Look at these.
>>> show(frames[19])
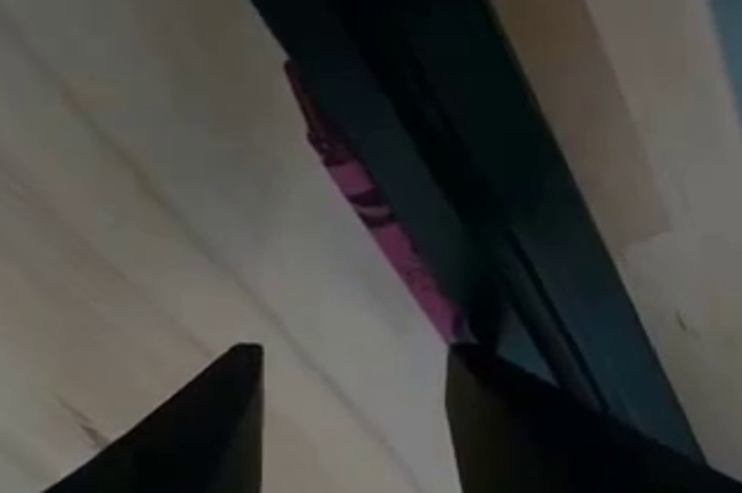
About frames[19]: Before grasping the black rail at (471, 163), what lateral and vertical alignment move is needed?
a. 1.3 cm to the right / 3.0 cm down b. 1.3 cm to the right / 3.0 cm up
b.
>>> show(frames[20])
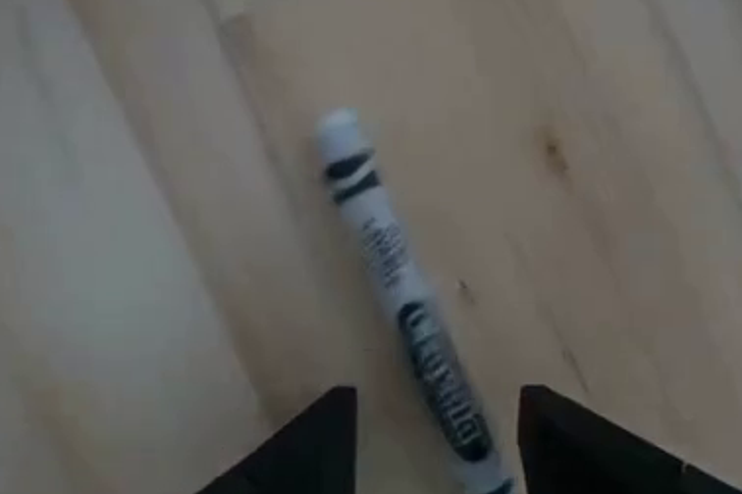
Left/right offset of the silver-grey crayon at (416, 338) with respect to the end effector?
0.5 cm to the left
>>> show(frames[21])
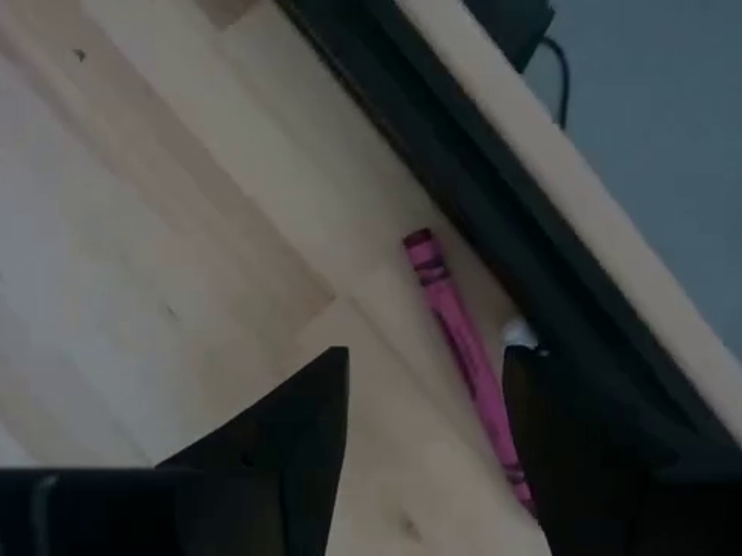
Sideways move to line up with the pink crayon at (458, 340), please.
1.0 cm to the right
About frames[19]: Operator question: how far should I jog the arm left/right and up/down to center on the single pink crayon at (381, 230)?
0.3 cm to the right / 1.6 cm up
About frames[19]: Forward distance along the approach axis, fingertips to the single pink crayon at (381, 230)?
1.2 cm
